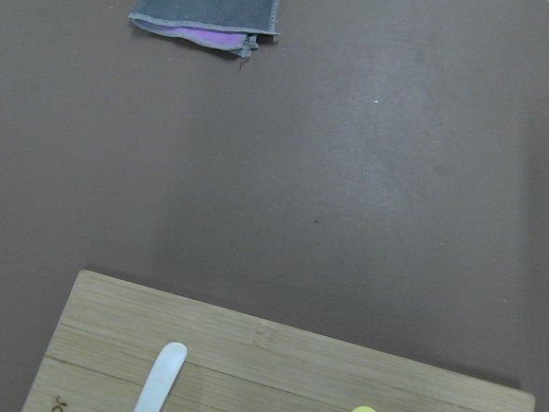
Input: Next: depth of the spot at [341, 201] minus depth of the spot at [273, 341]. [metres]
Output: About 0.052 m further away.
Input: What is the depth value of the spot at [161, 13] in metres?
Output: Close to 0.405 m.
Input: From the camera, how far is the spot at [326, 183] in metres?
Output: Roughly 0.359 m from the viewpoint.
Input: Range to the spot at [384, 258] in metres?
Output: 0.338 m, roughly.
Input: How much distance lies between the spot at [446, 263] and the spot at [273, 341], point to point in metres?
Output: Around 0.145 m, point to point.
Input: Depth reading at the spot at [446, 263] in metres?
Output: Roughly 0.337 m.
